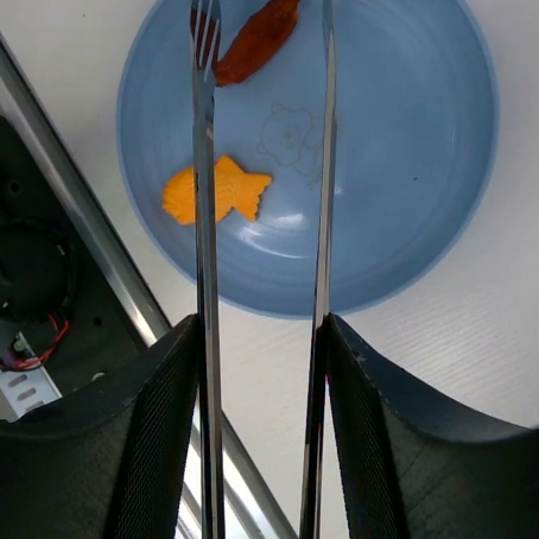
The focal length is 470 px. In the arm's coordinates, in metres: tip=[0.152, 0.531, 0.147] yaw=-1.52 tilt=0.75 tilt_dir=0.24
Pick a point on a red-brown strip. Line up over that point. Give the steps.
Red-brown strip: at (255, 38)
Going straight down, the gripper lands at: (301, 265)
Offset right in the image ≈ -0.023 m
Offset up in the image ≈ 0.120 m
Image right, in the arm's axes = (cos(yaw), sin(yaw)) = (cos(-1.52), sin(-1.52)) = (0.051, -0.999)
Image up, in the arm's axes = (-sin(yaw), cos(yaw)) = (0.999, 0.051)
Move = offset right × image right + offset up × image up = -0.023 × (0.051, -0.999) + 0.120 × (0.999, 0.051) = (0.119, 0.029) m
Target = tip + move = (0.152, 0.531) + (0.119, 0.029) = (0.271, 0.560) m
Distance to move = √(0.119² + 0.029²) = 0.122 m
Lined up already (within 0.02 m)? 0.122 ≥ 0.02, so no
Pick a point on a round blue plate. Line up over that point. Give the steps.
Round blue plate: at (416, 182)
Going straight down, the gripper lands at: (301, 265)
Offset right in the image ≈ 0.061 m
Offset up in the image ≈ 0.047 m
Image right, in the arm's axes = (cos(yaw), sin(yaw)) = (cos(-1.52), sin(-1.52)) = (0.051, -0.999)
Image up, in the arm's axes = (-sin(yaw), cos(yaw)) = (0.999, 0.051)
Move = offset right × image right + offset up × image up = 0.061 × (0.051, -0.999) + 0.047 × (0.999, 0.051) = (0.050, -0.059) m
Target = tip + move = (0.152, 0.531) + (0.050, -0.059) = (0.202, 0.472) m
Distance to move = √(0.050² + (-0.059)²) = 0.077 m
Lined up already (within 0.02 m)? 0.077 ≥ 0.02, so no
